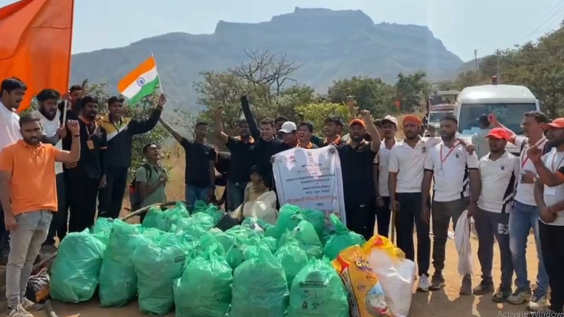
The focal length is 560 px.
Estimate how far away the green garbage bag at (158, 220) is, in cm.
626.2
